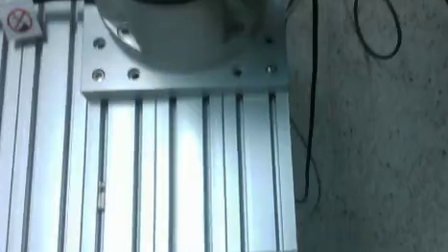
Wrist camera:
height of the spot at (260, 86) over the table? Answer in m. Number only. 0.016
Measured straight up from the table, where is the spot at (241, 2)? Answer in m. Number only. 0.074
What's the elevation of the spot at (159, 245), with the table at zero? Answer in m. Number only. 0.000
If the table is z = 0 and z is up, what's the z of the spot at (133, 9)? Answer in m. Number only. 0.098
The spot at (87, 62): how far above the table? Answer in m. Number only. 0.024
